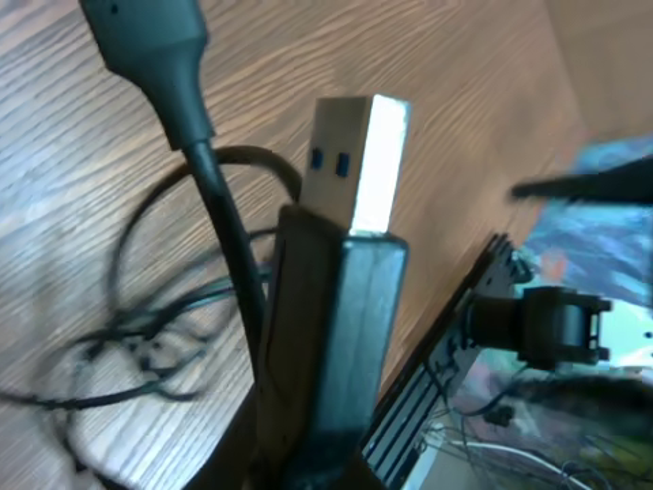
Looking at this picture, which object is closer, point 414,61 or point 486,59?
point 414,61

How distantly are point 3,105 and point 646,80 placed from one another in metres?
0.925

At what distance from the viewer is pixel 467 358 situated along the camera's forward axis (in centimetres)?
55.1

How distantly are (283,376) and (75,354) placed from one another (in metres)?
0.303

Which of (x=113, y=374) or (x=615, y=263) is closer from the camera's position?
(x=113, y=374)

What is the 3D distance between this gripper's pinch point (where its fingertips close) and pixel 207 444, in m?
0.317

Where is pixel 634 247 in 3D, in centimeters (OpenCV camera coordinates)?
(65.3, 0.4, 98.2)

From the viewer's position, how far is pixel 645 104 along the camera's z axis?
804mm

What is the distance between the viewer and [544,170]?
0.768 metres

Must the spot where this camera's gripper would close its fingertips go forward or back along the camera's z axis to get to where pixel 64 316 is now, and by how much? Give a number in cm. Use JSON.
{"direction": "forward", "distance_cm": 20.6}

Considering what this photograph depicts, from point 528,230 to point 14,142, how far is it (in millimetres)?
689

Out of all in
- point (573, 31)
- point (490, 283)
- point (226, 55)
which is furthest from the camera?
point (573, 31)

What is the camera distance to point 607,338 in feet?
1.417

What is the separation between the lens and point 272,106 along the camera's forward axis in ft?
1.386

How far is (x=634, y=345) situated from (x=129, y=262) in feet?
1.472

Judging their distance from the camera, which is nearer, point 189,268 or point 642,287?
point 189,268

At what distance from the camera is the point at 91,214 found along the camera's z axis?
31.5 centimetres

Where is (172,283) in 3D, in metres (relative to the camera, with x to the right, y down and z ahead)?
(-0.126, 0.031, 0.351)

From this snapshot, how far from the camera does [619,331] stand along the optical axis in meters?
0.429

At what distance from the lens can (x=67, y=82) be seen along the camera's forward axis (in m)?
0.308

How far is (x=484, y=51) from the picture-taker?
66.6 cm

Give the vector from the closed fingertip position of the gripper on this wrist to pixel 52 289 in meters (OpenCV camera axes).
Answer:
(-0.185, -0.003, 0.201)

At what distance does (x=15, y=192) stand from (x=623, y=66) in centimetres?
91.6

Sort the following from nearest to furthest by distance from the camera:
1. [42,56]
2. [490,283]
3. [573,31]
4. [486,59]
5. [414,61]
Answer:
1. [42,56]
2. [414,61]
3. [490,283]
4. [486,59]
5. [573,31]

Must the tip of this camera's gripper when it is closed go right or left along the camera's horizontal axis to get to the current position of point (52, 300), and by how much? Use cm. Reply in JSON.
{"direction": "left", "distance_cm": 18.5}

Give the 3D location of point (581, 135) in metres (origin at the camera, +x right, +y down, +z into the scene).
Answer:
(0.478, -0.206, 0.863)

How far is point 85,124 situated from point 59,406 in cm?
20.4
